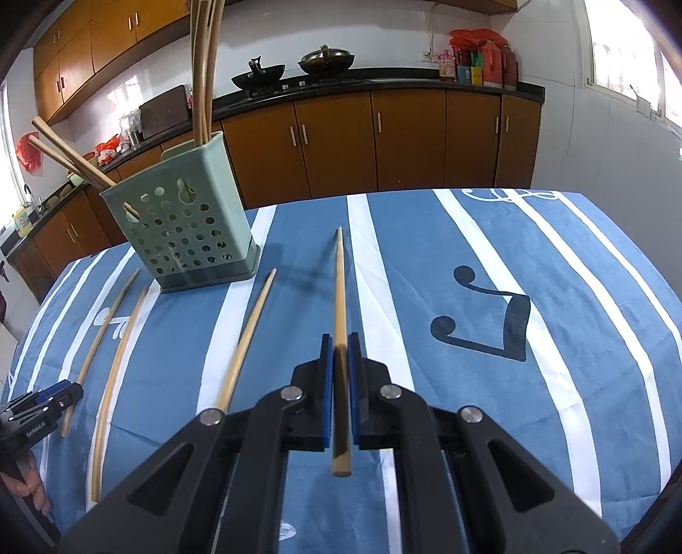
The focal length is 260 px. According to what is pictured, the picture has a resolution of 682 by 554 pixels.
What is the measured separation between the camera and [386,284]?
0.763 feet

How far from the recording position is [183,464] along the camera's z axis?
0.159 feet

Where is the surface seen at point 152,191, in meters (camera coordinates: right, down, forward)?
(-0.163, -0.075, 0.176)

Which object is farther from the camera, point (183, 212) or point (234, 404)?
point (183, 212)

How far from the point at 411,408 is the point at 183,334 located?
0.732 feet

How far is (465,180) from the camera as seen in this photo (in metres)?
1.405

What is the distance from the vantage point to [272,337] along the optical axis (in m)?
0.204

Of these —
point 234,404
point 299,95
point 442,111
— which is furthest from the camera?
point 442,111

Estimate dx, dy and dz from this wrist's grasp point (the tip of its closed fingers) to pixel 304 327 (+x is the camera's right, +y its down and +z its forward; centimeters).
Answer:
(-3.0, 0.3, 7.9)

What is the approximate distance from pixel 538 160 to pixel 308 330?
1.929m

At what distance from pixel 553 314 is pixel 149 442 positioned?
359 mm

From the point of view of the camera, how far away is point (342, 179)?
135.4cm

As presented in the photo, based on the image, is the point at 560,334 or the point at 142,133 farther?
the point at 142,133

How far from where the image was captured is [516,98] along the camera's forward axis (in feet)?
3.322

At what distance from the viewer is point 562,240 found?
253 millimetres

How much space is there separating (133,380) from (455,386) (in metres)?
0.274

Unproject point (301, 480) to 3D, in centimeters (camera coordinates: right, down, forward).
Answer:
(-2.3, 12.1, 12.1)

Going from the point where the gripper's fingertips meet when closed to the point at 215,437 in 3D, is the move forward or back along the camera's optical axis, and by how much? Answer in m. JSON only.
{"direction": "back", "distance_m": 0.073}

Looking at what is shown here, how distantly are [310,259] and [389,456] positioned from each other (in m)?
0.200

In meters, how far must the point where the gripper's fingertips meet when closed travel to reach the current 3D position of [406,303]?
0.102

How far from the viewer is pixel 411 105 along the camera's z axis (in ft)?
3.578

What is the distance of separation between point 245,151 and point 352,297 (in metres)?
1.257

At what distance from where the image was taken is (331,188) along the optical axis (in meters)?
1.388

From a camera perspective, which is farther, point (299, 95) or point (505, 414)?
point (299, 95)

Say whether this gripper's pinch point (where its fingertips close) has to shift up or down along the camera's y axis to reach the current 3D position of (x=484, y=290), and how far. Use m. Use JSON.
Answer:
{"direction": "up", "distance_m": 0.025}

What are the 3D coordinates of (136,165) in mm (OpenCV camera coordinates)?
(-1168, -646, 1057)

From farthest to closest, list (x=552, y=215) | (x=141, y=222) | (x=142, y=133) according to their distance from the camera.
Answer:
(x=142, y=133), (x=552, y=215), (x=141, y=222)
